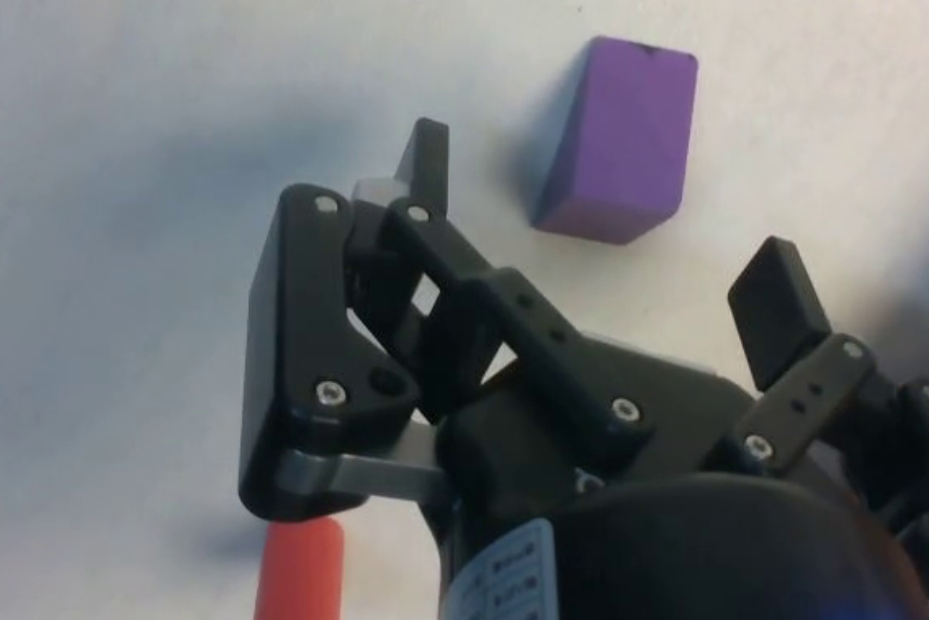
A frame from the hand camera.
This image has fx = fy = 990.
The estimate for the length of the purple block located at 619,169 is 5.6 centimeters.
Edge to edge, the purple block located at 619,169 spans 3.2 centimeters.
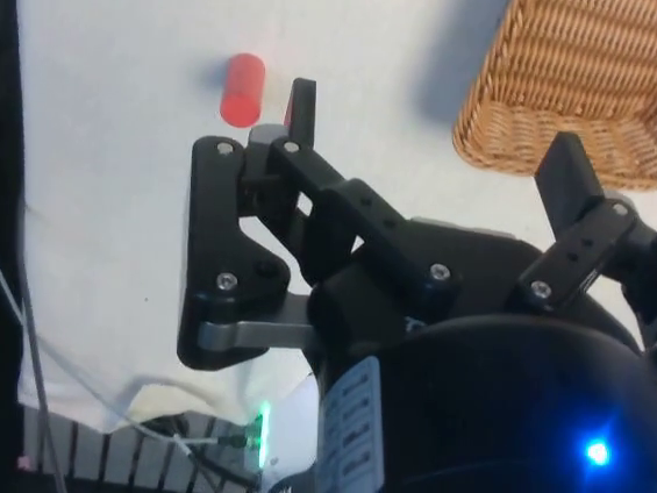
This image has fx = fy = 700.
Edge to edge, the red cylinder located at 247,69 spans 2.6 centimeters.
